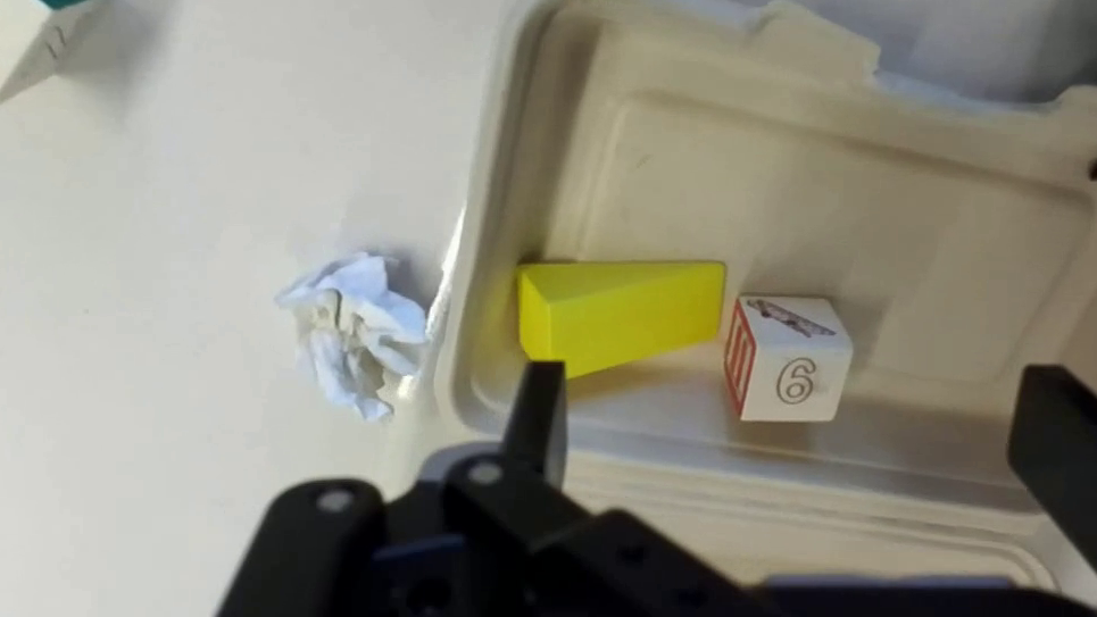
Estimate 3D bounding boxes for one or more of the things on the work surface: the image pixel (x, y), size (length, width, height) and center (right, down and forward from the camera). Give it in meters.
1. crumpled white paper: [350, 323]; [0.040, 0.037, 0.034]; [-0.057, 0.003, 0.253] m

